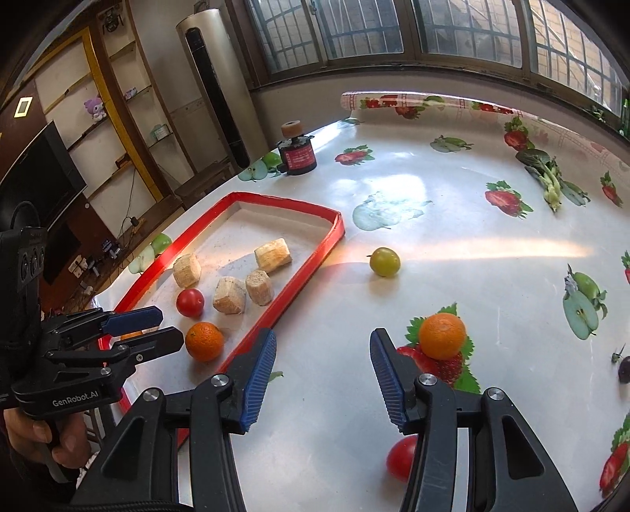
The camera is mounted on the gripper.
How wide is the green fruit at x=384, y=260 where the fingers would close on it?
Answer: 2.8 cm.
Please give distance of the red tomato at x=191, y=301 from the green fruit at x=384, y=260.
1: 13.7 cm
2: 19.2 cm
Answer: 2
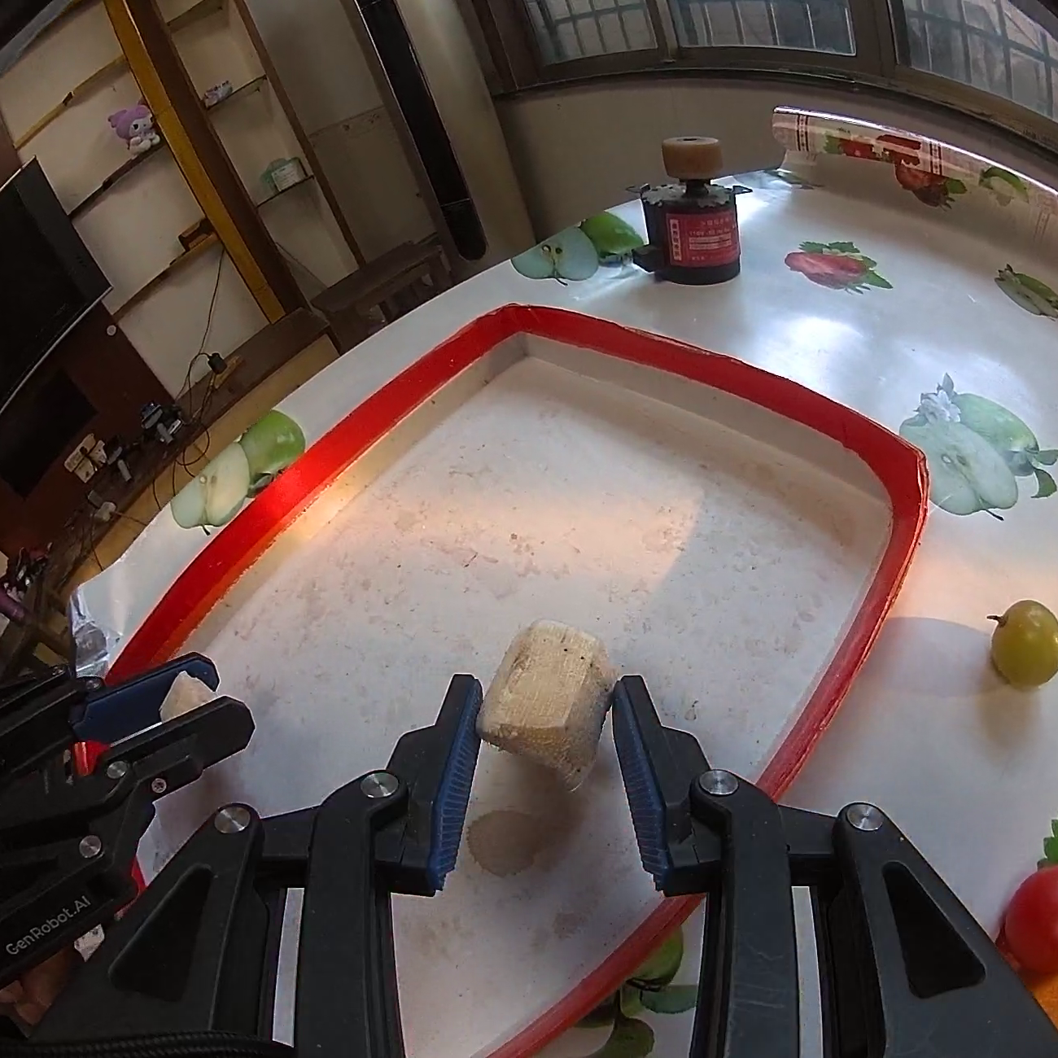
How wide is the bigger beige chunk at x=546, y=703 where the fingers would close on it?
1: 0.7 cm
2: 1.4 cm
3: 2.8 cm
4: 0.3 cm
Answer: 3
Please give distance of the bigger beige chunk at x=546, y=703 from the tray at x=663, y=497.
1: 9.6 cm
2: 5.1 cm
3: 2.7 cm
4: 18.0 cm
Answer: 1
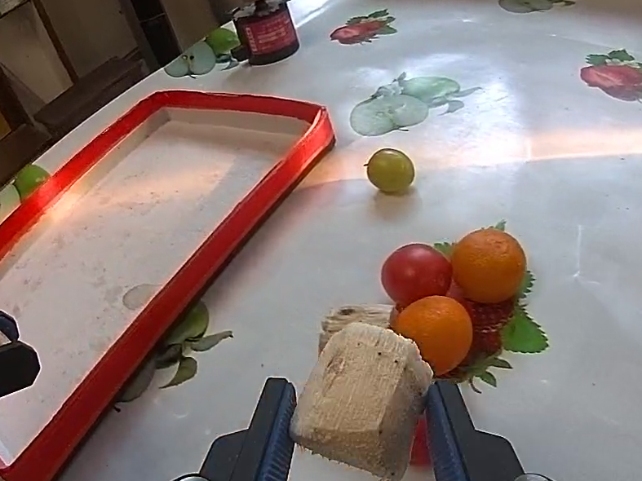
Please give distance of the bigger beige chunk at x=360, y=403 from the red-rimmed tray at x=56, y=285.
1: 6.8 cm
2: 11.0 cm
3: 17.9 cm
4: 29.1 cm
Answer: 4
